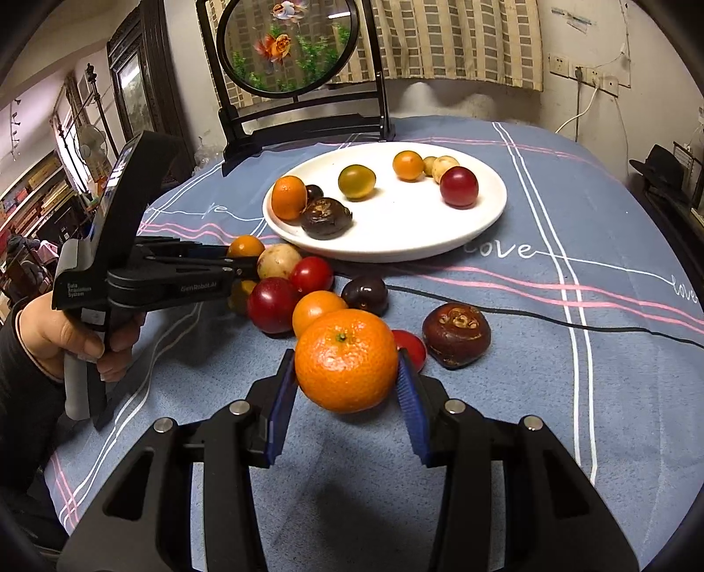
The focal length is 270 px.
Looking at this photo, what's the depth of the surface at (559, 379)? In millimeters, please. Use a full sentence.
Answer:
The surface at (559, 379) sits 120 millimeters from the camera.
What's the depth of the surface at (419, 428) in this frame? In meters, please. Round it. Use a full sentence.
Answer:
The surface at (419, 428) has a depth from the camera of 0.07 meters.
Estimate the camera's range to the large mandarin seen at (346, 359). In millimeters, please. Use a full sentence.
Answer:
The distance from the camera to the large mandarin seen at (346, 359) is 100 millimeters.
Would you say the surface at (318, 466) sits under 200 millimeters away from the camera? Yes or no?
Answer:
Yes.
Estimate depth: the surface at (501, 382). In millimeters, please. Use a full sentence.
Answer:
Seen from the camera, the surface at (501, 382) lies at a depth of 132 millimeters.
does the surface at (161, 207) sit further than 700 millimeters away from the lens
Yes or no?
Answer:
No.
